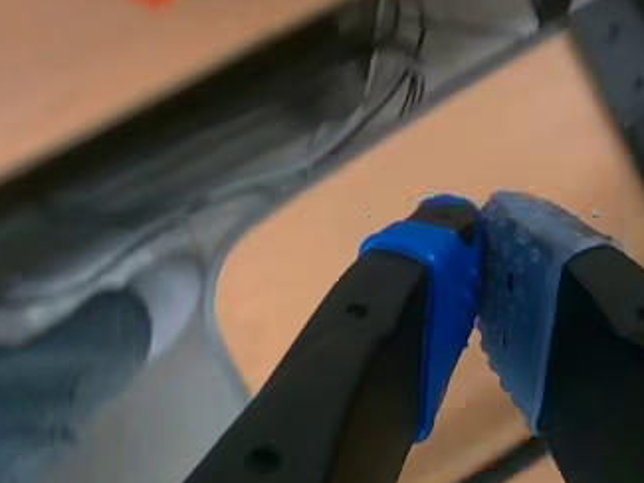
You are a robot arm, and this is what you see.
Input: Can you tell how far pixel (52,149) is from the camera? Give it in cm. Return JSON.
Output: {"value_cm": 45.1}
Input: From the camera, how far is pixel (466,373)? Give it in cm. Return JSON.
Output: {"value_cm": 42.0}
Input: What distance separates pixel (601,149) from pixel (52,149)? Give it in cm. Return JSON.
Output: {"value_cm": 30.2}
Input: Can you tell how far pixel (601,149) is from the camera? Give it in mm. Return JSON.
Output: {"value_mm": 401}
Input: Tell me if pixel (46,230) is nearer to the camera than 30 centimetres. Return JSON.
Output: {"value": false}
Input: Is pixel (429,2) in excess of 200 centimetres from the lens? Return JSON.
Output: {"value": false}
